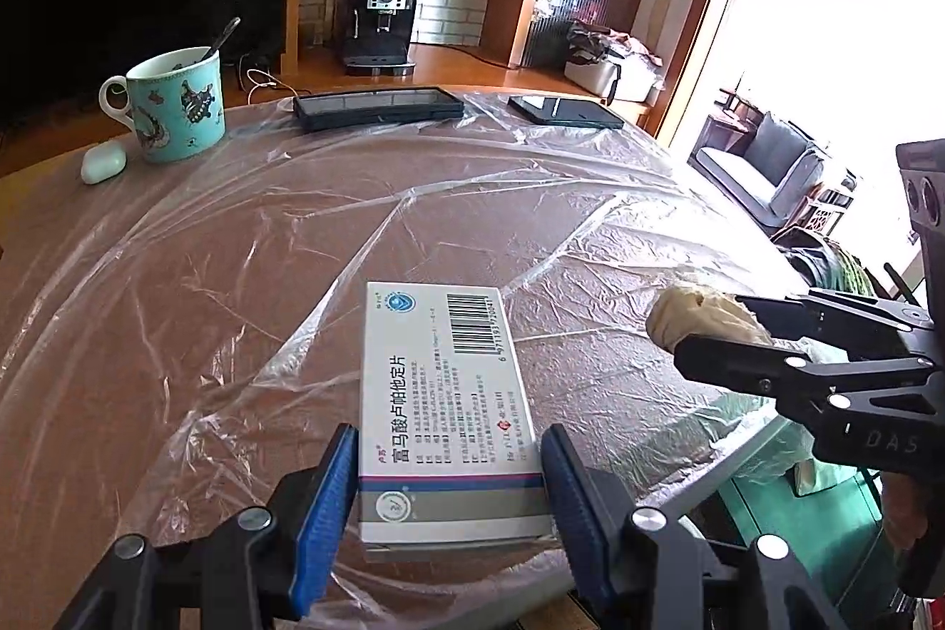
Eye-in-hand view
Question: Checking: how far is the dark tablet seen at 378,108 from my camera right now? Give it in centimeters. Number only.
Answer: 34.8

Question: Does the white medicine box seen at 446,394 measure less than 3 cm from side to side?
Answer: no

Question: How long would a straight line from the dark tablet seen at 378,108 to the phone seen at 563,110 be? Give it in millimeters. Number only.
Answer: 230

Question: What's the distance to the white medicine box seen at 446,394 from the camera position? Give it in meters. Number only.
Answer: 0.123

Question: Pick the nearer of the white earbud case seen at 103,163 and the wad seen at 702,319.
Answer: wad

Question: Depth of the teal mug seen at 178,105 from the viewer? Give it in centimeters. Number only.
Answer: 25.7

